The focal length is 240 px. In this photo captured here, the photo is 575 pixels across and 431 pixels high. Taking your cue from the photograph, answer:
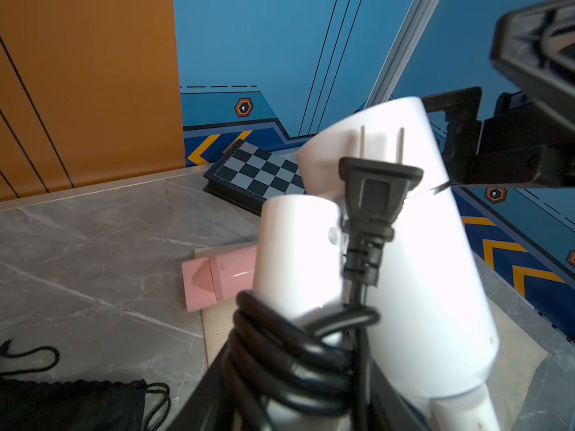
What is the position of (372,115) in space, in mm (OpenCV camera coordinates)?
(35, -38, 97)

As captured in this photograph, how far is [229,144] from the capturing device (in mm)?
592

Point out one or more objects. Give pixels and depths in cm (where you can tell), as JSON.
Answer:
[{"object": "coiled black cord", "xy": [293, 358]}, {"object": "chessboard", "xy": [259, 175], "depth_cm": 52.2}]

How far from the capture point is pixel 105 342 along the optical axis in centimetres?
31.1

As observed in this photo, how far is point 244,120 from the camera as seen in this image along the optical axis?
568 millimetres

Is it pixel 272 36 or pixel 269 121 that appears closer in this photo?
pixel 272 36

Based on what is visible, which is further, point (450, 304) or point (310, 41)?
point (310, 41)

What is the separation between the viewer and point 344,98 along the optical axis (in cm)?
70.0

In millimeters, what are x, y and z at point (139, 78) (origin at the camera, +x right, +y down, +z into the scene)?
(-241, -210, 400)

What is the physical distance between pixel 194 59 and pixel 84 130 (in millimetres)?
215

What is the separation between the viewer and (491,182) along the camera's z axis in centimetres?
15.7

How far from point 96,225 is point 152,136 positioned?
0.600 feet

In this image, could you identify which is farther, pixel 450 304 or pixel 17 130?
pixel 17 130

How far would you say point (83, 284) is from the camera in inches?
13.63

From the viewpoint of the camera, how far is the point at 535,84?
3.10 inches

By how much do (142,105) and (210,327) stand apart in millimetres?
369

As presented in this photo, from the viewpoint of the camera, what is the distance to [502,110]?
0.523 ft

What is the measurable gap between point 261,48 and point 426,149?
18.96 inches
